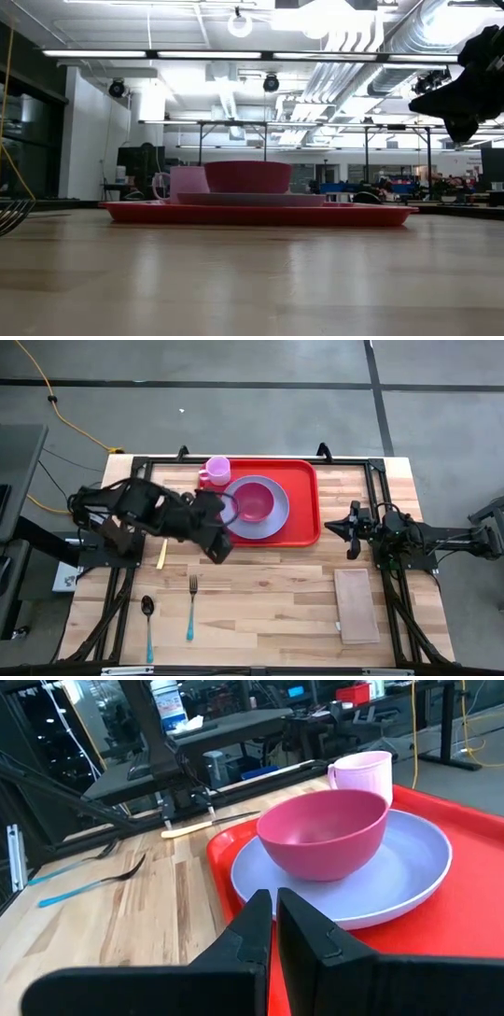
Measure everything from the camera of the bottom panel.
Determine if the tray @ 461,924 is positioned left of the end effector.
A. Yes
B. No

B

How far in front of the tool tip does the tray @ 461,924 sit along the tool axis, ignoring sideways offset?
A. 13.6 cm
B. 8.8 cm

A

